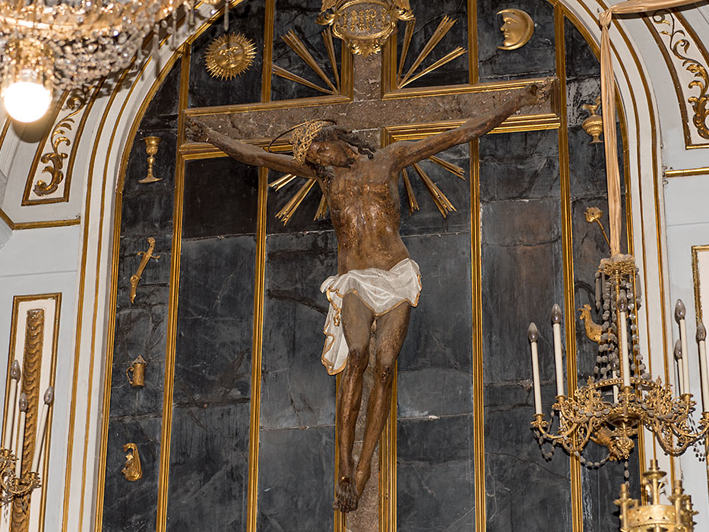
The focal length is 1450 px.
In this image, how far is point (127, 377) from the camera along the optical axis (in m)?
9.83

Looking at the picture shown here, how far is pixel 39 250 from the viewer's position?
1036cm

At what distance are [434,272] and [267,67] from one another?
2041mm

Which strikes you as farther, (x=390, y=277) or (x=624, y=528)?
(x=390, y=277)

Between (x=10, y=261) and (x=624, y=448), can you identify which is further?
(x=10, y=261)

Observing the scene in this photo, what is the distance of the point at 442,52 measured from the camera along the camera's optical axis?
33.8 feet

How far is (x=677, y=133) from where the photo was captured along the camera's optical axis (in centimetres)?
980

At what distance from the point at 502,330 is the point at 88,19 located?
3407mm

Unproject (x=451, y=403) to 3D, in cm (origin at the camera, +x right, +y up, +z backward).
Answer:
(62, -89, -936)

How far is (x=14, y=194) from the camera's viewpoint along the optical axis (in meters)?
10.6

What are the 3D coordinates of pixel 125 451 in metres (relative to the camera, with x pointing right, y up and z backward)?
(-1.53, -1.24, -9.65)

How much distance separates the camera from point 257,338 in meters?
9.75

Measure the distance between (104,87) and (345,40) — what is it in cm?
181

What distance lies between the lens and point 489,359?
31.0 ft

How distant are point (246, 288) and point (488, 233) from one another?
168 cm

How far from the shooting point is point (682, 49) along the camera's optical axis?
32.7 ft

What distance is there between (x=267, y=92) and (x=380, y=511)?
3.16m

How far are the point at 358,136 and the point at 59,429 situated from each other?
2.86 metres

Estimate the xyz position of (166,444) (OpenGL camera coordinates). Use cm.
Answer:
(-124, -118, -960)

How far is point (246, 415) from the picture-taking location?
957 cm
